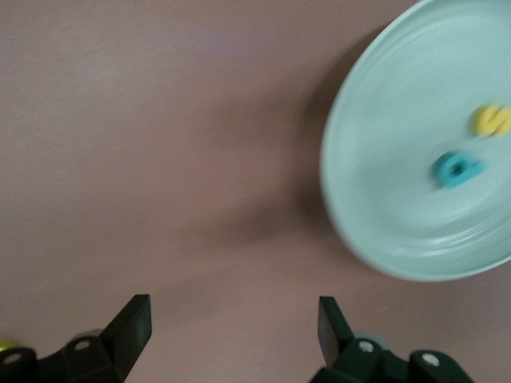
[INFO] lateral and vertical fingertip move to the green plate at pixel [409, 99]: 11.4 cm to the right, 11.7 cm up
[INFO] fingers to the green plate forward along the tool axis: 5.8 cm
